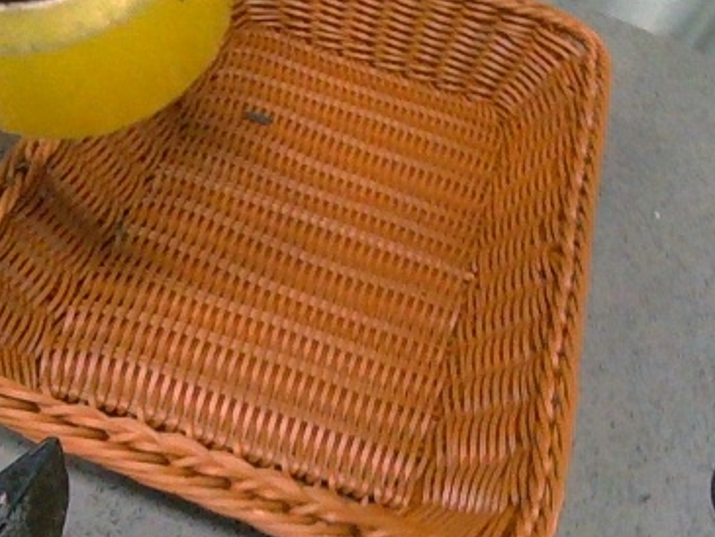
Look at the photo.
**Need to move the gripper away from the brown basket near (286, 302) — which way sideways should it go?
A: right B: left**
A

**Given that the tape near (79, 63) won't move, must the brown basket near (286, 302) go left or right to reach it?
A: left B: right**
A

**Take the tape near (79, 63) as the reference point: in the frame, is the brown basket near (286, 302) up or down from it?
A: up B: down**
B

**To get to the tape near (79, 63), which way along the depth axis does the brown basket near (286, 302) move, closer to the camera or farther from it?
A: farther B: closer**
B

